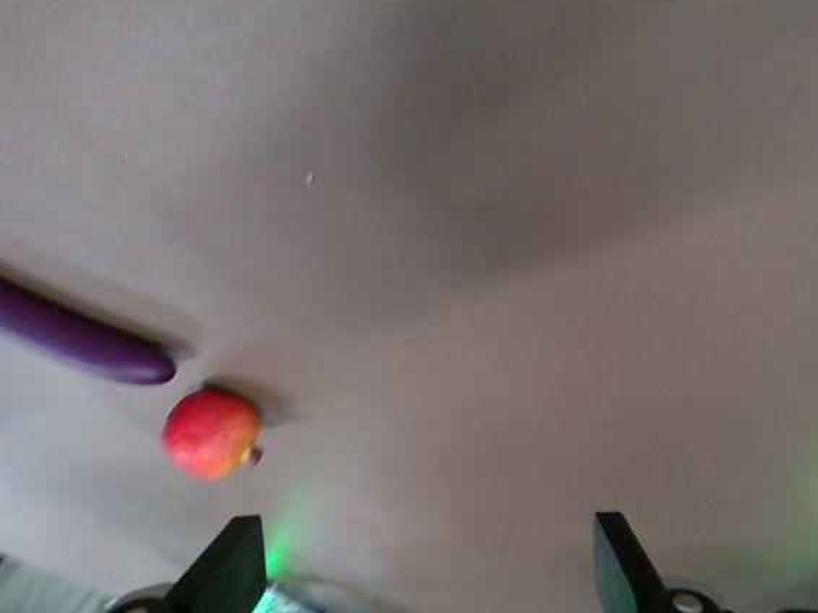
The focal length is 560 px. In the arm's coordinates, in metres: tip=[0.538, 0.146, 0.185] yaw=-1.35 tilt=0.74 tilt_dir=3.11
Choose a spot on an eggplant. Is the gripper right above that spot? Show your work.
Eggplant: at (80, 341)
Spot straight below the gripper: (520, 173)
Gap right in the image ≈ -0.336 m
Gap up in the image ≈ -0.177 m
Image right, in the arm's axes = (cos(yaw), sin(yaw)) = (cos(-1.35), sin(-1.35)) = (0.219, -0.976)
Image up, in the arm's axes = (-sin(yaw), cos(yaw)) = (0.976, 0.219)
Move = gap right · image right + gap up · image up = -0.336 · (0.219, -0.976) + (-0.177) · (0.976, 0.219) = (-0.246, 0.289) m
Target = tip + move = (0.538, 0.146) + (-0.246, 0.289) = (0.292, 0.435) m
Distance to move = √((-0.246)² + 0.289²) = 0.380 m
Lined up (within 0.02 m)? 0.380 ≥ 0.02, so no
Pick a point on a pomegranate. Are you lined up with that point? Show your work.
Pomegranate: at (211, 431)
Spot straight below the gripper: (520, 173)
Gap right in the image ≈ -0.242 m
Gap up in the image ≈ -0.257 m
Image right, in the arm's axes = (cos(yaw), sin(yaw)) = (cos(-1.35), sin(-1.35)) = (0.219, -0.976)
Image up, in the arm's axes = (-sin(yaw), cos(yaw)) = (0.976, 0.219)
Move = gap right · image right + gap up · image up = -0.242 · (0.219, -0.976) + (-0.257) · (0.976, 0.219) = (-0.304, 0.180) m
Target = tip + move = (0.538, 0.146) + (-0.304, 0.180) = (0.234, 0.326) m
Distance to move = √((-0.304)² + 0.180²) = 0.353 m
Lined up (within 0.02 m)? 0.353 ≥ 0.02, so no
